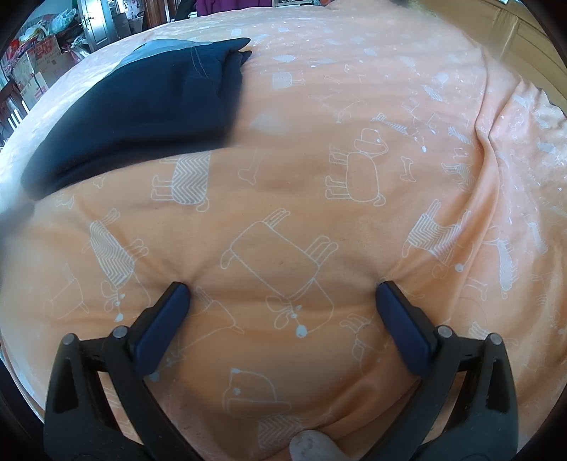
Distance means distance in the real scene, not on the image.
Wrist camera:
Question: How much distance lies between pixel (265,226) and pixel (166,117), point to point?
Answer: 0.128 m or so.

Question: depth from camera for pixel (265,226)
Answer: 0.110 m from the camera.

Question: What's the camera depth reading for pixel (253,401)?
Answer: The depth is 0.074 m.

